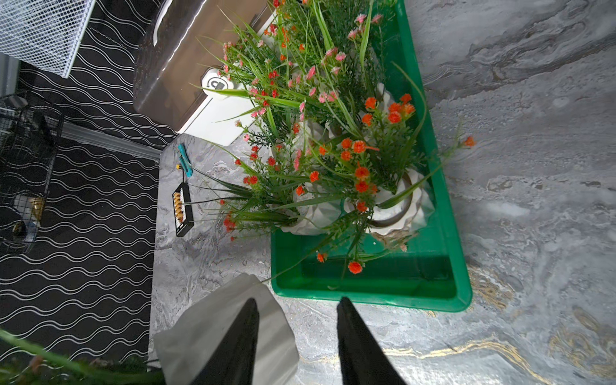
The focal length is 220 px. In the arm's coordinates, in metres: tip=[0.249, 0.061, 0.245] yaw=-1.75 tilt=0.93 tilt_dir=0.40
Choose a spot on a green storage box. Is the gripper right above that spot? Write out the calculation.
Green storage box: at (420, 278)
Where the gripper would land: (408, 273)
Offset right in the picture ≈ 0.014 m
Offset up in the picture ≈ -0.004 m
Picture right, in the arm's axes = (cos(yaw), sin(yaw)) = (cos(-1.75), sin(-1.75)) = (-0.178, -0.984)
Picture up, in the arm's axes = (-sin(yaw), cos(yaw)) = (0.984, -0.178)
Move = offset right * picture right + offset up * picture up = 0.014 * (-0.178, -0.984) + (-0.004) * (0.984, -0.178) = (-0.006, -0.013) m
Target = tip + move = (0.249, 0.061) + (-0.006, -0.013) = (0.243, 0.048) m
Length of the move = sqrt((-0.006)^2 + (-0.013)^2) = 0.014 m
Lined up (within 0.02 m)? 0.014 < 0.02, so yes
